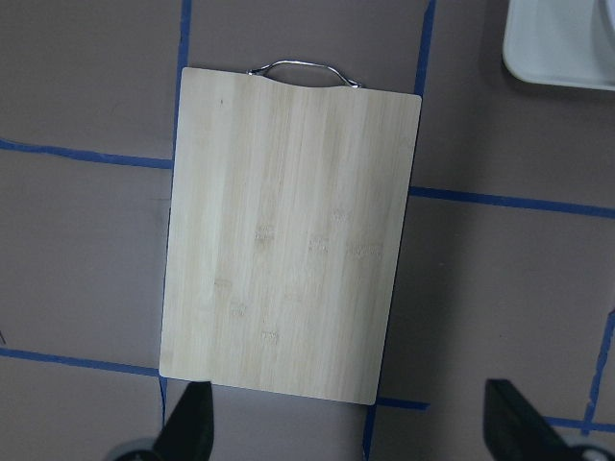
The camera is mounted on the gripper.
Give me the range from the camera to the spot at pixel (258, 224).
46.6 centimetres
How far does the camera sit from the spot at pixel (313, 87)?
44.7 centimetres
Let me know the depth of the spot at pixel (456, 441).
50.5 centimetres
